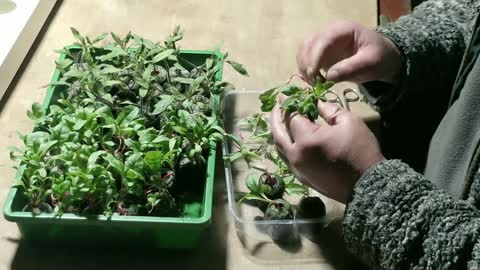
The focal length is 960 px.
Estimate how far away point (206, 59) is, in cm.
133.1
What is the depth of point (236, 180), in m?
1.258
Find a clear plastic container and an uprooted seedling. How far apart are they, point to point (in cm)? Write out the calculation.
Clear plastic container: at (274, 231), depth ≈ 118.3 cm
Uprooted seedling: at (297, 97), depth ≈ 117.1 cm
Offset across the image ≈ 16.8 cm
Depth offset = 118.3 − 117.1 = 1.2 cm
Distance = √(offset across the image² + depth offset²) = √(16.8² + 1.2²) = 16.8 cm
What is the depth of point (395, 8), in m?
1.649
